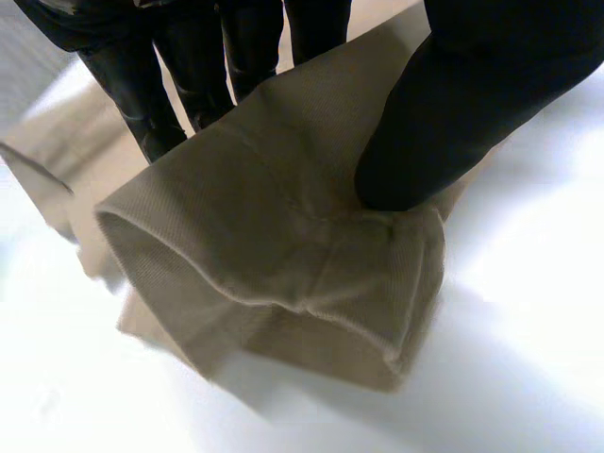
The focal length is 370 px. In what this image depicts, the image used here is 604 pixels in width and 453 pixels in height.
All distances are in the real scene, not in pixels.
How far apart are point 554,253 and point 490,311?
0.054 m

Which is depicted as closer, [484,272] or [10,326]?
[484,272]

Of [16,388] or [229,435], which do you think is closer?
[229,435]

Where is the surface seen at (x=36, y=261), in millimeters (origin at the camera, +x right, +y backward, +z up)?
(-256, -353, -31)

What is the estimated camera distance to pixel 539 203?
23.5 cm

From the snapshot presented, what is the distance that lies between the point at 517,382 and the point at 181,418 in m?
0.196

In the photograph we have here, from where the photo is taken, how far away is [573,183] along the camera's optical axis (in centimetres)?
23.5

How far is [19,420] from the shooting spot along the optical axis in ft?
0.855

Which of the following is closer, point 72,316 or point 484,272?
point 484,272

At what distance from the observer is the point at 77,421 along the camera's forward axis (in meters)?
0.247

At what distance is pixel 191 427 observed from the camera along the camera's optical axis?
0.226 metres

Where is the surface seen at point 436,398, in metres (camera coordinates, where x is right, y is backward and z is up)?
(0.072, -0.199, -0.091)

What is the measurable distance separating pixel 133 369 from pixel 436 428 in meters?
0.198

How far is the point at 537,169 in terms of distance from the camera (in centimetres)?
24.6

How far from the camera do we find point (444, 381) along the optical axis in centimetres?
20.1

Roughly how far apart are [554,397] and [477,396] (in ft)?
0.119

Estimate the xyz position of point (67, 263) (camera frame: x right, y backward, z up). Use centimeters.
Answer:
(-21.2, -33.1, -3.1)

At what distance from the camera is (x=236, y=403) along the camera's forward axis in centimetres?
22.6

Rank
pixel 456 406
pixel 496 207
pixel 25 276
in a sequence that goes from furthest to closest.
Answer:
1. pixel 25 276
2. pixel 496 207
3. pixel 456 406

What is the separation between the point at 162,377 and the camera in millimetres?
246

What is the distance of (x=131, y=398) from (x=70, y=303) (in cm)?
11.1

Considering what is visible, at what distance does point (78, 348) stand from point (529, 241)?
0.323m

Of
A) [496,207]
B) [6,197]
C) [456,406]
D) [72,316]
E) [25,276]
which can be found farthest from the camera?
[6,197]
